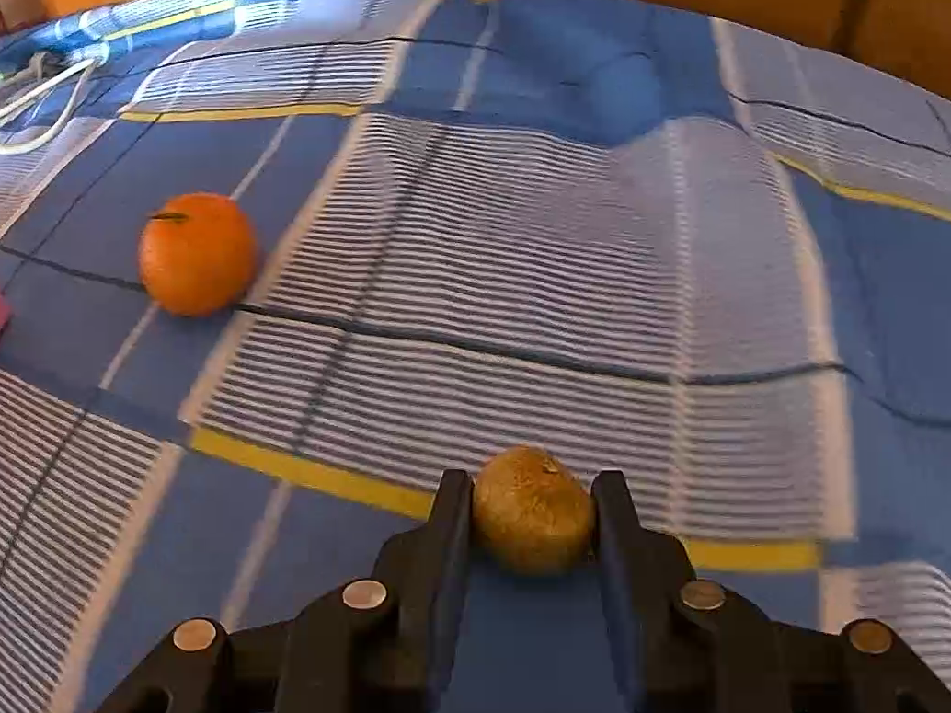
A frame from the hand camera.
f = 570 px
What's the length of the vector from the small yellow fruit at pixel (531, 509) to the cloth at pixel (909, 373)? Give it in cm. A rough figure will do. Tell me briefly.
~13 cm
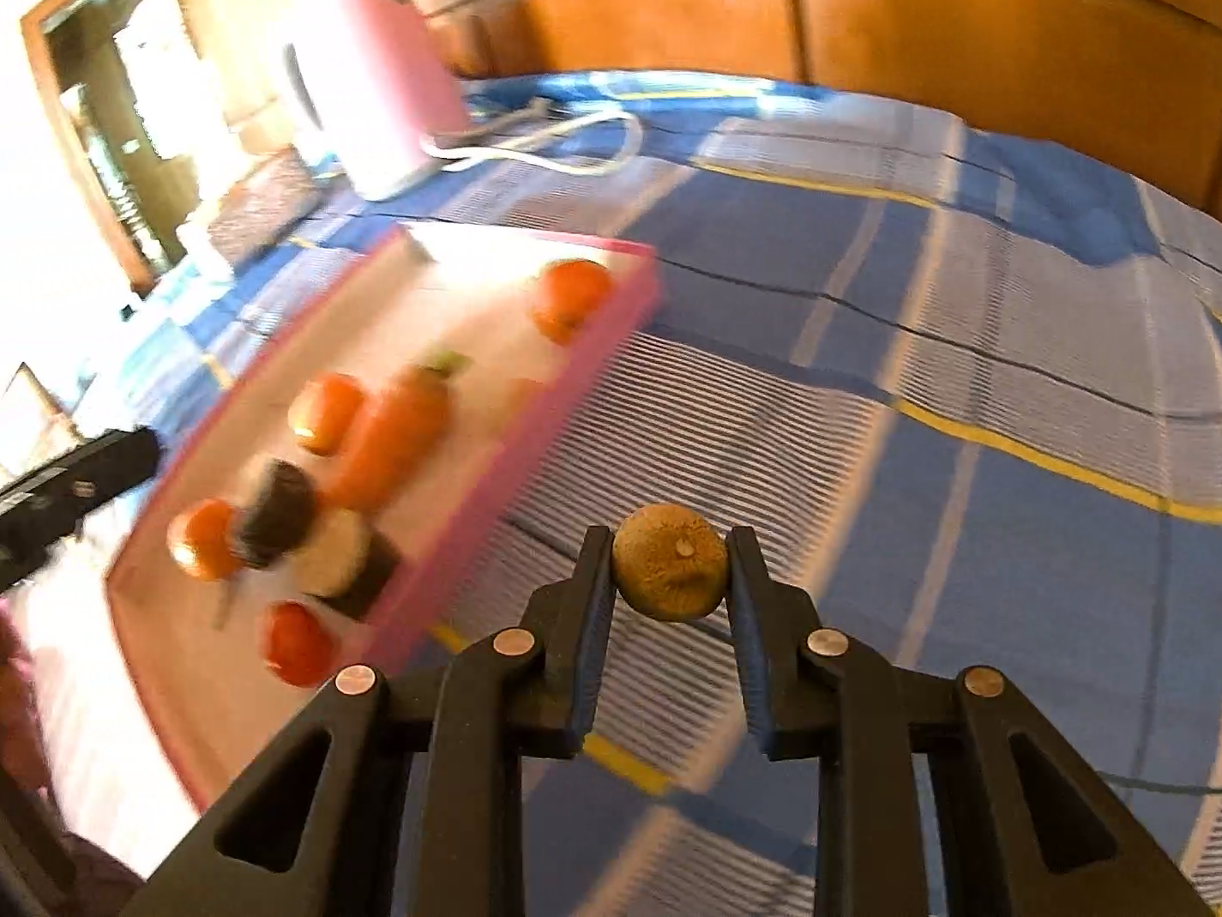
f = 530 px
What's the length of the vector from the pink-rimmed tray at pixel (439, 283) to the cloth at pixel (1002, 400)? Give it in cm. A rough figure will do. Tell me briefly.
~30 cm
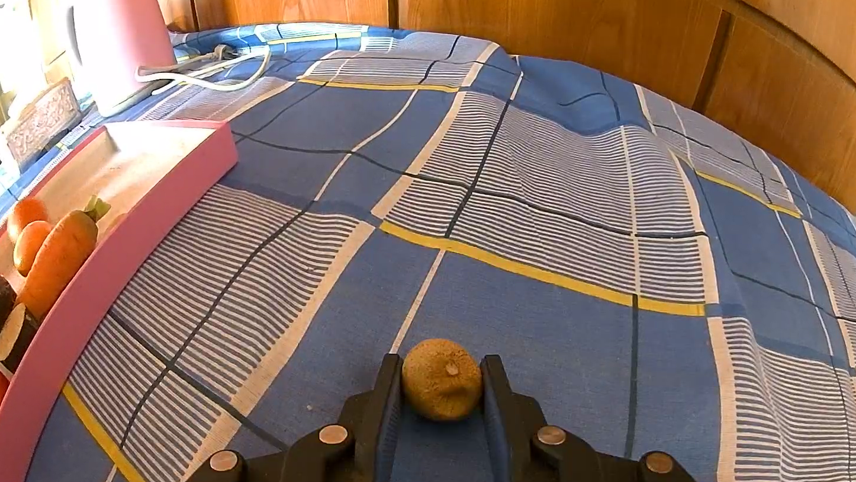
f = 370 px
What's the length of the vector from the yellowish fruit at pixel (440, 374) to the pink-rimmed tray at pixel (151, 171)? Give it in cm. A rough figure will do. Tell me briefly.
~26 cm
